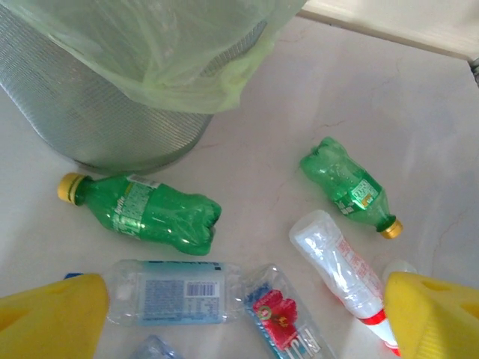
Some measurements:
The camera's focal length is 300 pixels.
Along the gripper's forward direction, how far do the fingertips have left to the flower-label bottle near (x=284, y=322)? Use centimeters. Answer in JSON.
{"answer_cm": 12.8}
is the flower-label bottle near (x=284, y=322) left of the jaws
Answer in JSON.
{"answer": false}
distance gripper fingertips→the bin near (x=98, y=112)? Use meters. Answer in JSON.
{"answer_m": 0.169}
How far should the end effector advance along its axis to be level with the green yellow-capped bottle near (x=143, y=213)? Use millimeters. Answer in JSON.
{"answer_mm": 162}
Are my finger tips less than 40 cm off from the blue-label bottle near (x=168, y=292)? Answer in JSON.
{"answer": true}
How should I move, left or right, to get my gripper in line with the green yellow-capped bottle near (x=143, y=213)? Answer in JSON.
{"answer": "left"}
